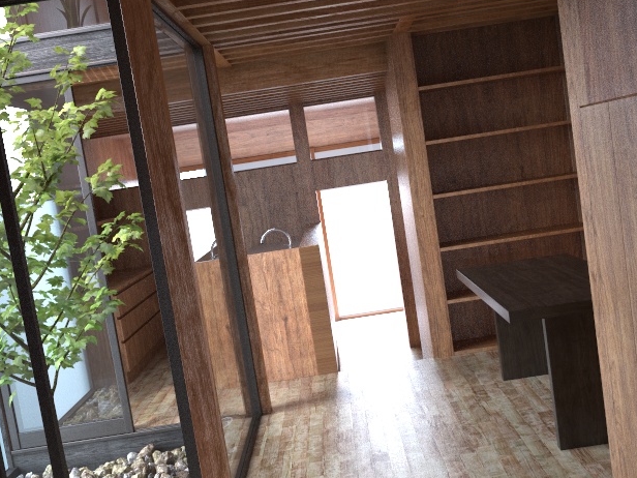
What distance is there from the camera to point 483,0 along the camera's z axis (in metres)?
5.54

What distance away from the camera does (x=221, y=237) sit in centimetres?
531

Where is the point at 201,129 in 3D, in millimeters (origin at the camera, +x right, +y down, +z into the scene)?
(-651, -604, 5139)

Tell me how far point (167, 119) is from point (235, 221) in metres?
2.16

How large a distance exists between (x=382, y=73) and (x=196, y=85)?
2.20 meters

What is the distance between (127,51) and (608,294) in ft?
6.74

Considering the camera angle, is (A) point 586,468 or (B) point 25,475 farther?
(A) point 586,468

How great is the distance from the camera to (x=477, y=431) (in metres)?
4.73

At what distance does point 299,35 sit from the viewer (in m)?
5.78

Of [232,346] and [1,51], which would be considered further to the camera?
[232,346]

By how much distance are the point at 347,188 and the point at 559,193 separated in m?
4.58

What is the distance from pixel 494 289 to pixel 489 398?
864 mm

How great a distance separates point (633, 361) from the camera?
3.26 metres

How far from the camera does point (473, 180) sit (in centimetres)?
683

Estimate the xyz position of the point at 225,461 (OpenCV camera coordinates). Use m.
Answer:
(-0.37, 0.90, 3.66)

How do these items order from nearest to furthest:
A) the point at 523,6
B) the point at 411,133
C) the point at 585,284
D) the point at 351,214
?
the point at 585,284 < the point at 523,6 < the point at 411,133 < the point at 351,214

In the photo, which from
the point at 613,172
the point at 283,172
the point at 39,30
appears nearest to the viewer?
the point at 613,172

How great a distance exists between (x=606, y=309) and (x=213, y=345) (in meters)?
1.84

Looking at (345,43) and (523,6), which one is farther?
(345,43)

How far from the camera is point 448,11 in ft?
18.9

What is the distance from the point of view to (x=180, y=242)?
11.7 feet

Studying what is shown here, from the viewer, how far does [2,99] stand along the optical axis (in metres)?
4.53

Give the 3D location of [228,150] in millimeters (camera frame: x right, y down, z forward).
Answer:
(-550, -537, 5624)
